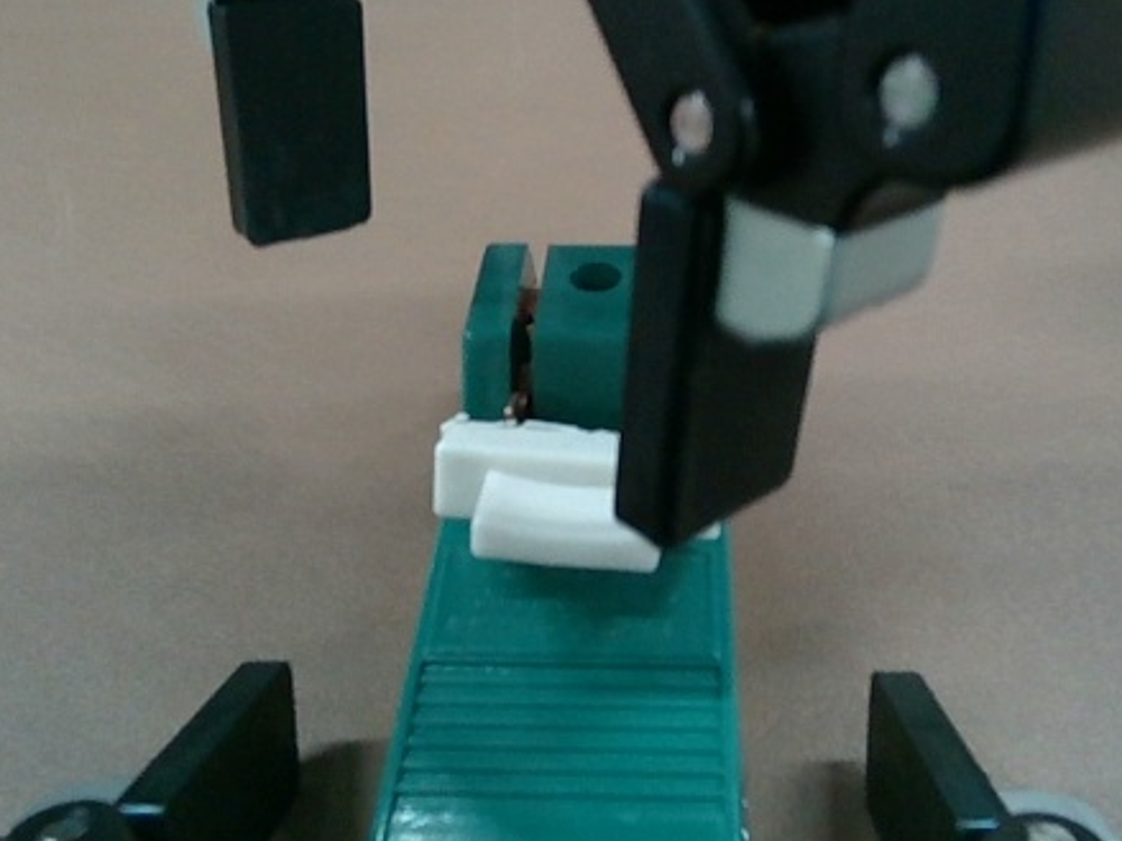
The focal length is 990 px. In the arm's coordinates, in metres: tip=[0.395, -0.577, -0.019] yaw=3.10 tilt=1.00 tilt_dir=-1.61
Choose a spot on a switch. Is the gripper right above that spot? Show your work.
Switch: at (566, 714)
Going straight down, the gripper lands at: (584, 728)
Error right in the picture ≈ 0.001 m
Error up in the picture ≈ -0.022 m
Picture right, in the arm's axes = (cos(yaw), sin(yaw)) = (cos(3.10), sin(3.10)) = (-0.999, 0.042)
Picture up, in the arm's axes = (-sin(yaw), cos(yaw)) = (-0.042, -0.999)
Move = error right * picture right + error up * picture up = 0.001 * (-0.999, 0.042) + (-0.022) * (-0.042, -0.999) = (0.000, 0.022) m
New position = tip + move = (0.395, -0.577) + (0.000, 0.022) = (0.395, -0.555) m
Length of the move = sqrt(0.000^2 + 0.022^2) = 0.022 m
Lined up (within 0.02 m)? 0.022 >= 0.02, so no
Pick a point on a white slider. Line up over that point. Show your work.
White slider: at (550, 499)
Going straight down, the gripper lands at: (584, 728)
Error right in the picture ≈ -0.001 m
Error up in the picture ≈ -0.005 m (as if seen from straight overhead; perspective puts the point's pixel above the landing spot)
Picture right, in the arm's axes = (cos(yaw), sin(yaw)) = (cos(3.10), sin(3.10)) = (-0.999, 0.042)
Picture up, in the arm's axes = (-sin(yaw), cos(yaw)) = (-0.042, -0.999)
Move = error right * picture right + error up * picture up = -0.001 * (-0.999, 0.042) + (-0.005) * (-0.042, -0.999) = (0.001, 0.005) m
New position = tip + move = (0.395, -0.577) + (0.001, 0.005) = (0.396, -0.572) m
Length of the move = sqrt(0.001^2 + 0.005^2) = 0.005 m
Already lined up (within 0.02 m)? 0.005 < 0.02, so yes
